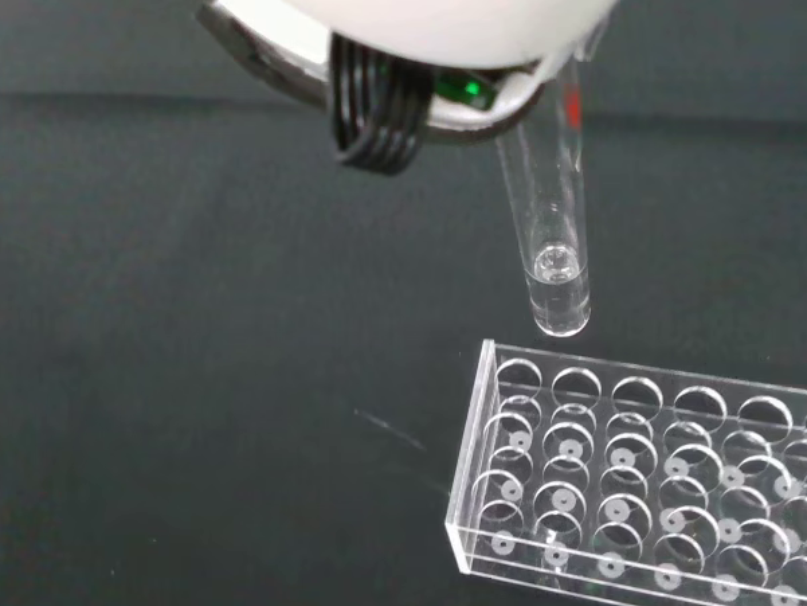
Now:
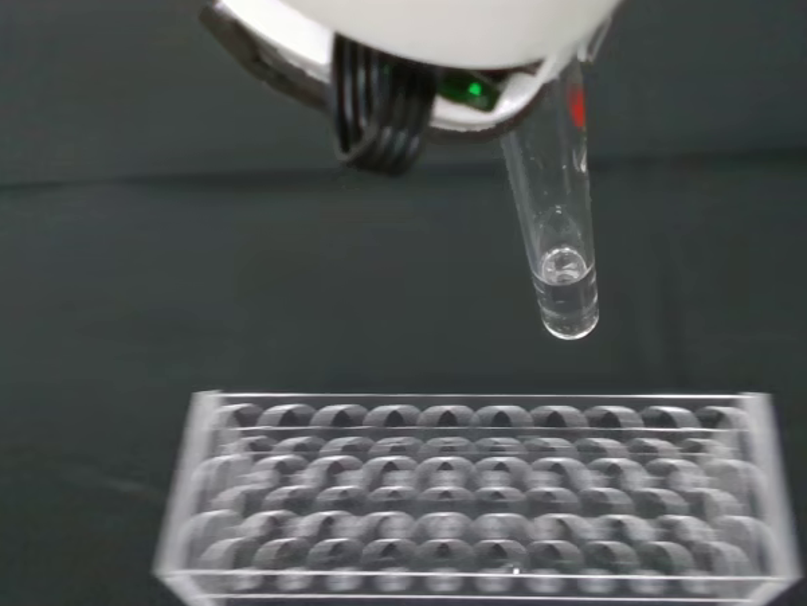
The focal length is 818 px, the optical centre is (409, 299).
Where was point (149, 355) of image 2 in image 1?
[409, 294]
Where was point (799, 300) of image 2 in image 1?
out of view
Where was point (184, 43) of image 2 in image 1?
out of view
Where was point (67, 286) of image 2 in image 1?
[330, 215]
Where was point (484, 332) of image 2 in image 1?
[784, 315]
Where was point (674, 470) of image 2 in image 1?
out of view
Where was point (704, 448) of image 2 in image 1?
out of view
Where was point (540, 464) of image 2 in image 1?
out of view
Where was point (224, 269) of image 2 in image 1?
[489, 213]
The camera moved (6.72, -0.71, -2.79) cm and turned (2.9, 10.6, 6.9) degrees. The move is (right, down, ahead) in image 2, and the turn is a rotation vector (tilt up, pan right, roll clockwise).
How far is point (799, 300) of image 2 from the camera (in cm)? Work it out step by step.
Same point in image 1: out of view, so can't triangulate
Estimated depth ≈ 47.4 cm
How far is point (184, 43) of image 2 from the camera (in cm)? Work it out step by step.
Same point in image 1: out of view, so can't triangulate
Estimated depth ≈ 62.6 cm
